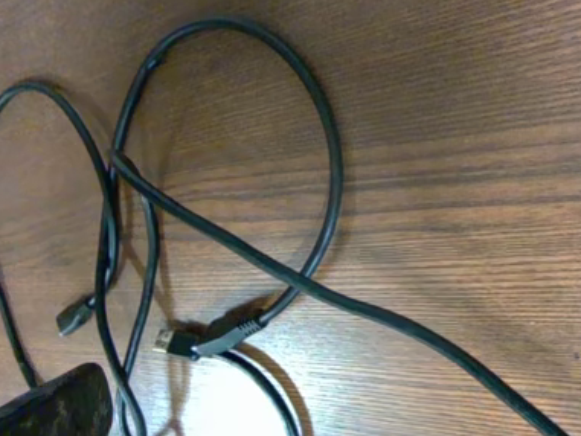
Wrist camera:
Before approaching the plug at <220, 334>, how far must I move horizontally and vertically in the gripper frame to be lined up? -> Move the gripper 7.2 cm left and 9.2 cm down.
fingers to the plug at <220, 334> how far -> My estimate: 18.2 cm.
